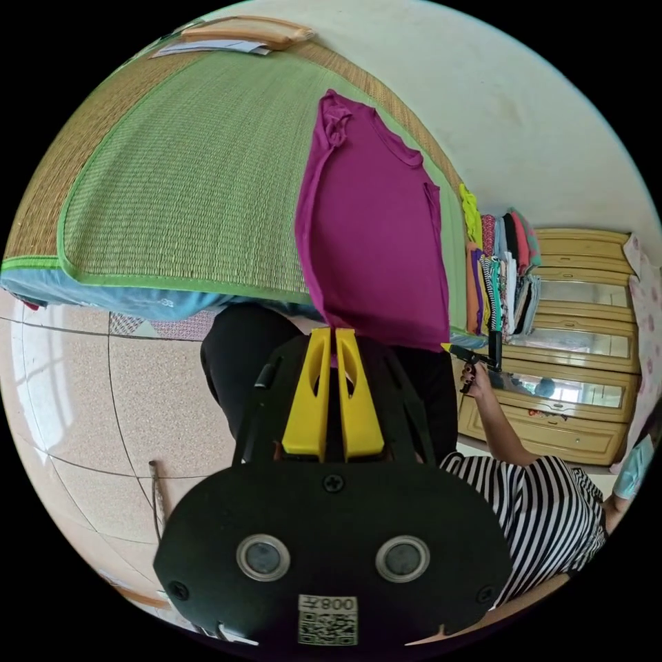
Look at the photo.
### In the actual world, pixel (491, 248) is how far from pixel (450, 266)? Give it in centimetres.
They're about 98.0 cm apart.

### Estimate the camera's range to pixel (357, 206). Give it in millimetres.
404 mm, roughly.

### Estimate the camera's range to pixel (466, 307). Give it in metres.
0.983 m from the camera.

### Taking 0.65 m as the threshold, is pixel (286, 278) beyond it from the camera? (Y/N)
N

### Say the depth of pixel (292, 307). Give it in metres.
Its depth is about 0.346 m.

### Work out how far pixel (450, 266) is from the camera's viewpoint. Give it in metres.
The camera is 0.793 m from pixel (450, 266).

